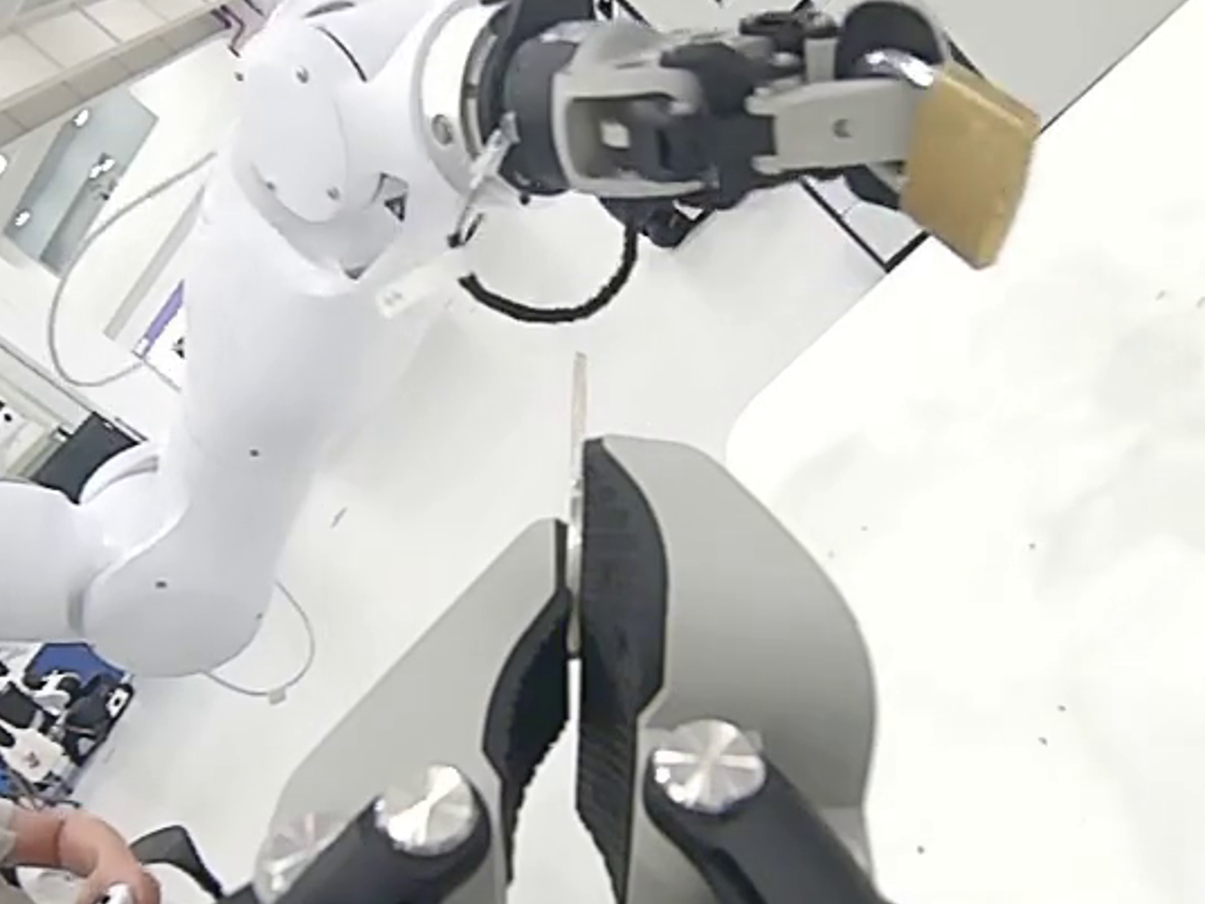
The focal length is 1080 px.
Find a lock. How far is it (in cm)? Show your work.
Pixel: (976, 156)
Edges: (946, 247), (987, 83)
Apparent size = √((987 − 946)² + (247 − 83)²) = 169 px
Real size ≈ 4.0 cm
Distance from the camera = focal length × real size ÷ apparent size = 1080 × 4.0 ÷ 169 = 25.6 cm
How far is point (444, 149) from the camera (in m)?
0.388
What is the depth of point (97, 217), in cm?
544.4
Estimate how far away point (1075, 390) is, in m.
0.405
